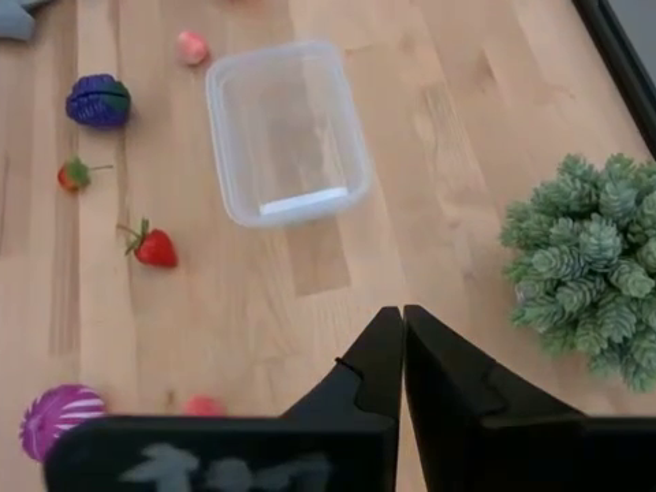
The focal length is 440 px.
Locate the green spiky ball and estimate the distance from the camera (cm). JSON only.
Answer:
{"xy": [634, 267], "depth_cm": 23.7}

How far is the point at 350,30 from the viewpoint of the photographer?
0.472 m

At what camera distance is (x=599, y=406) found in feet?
1.068

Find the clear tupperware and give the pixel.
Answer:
(289, 130)

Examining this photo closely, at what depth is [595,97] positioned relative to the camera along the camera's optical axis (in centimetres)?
41.6

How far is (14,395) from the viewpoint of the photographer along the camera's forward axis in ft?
1.228

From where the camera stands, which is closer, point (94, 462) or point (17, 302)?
point (94, 462)

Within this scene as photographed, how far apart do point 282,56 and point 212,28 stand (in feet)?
0.418

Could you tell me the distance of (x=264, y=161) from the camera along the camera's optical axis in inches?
16.78

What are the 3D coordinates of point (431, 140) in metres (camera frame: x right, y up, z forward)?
(0.099, 0.101, 0.418)

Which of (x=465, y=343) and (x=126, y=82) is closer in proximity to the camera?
(x=465, y=343)

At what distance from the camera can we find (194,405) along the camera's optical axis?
0.348 metres

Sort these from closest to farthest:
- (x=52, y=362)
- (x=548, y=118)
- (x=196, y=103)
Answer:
(x=52, y=362) → (x=548, y=118) → (x=196, y=103)

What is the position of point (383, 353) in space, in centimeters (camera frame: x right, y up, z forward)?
(1.0, -1.9, 7.6)

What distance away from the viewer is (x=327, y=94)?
17.47 inches

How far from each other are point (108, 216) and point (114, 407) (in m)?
0.171

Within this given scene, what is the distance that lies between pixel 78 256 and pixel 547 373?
416 mm

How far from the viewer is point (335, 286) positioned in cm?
37.9

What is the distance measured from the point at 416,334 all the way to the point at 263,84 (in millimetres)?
410
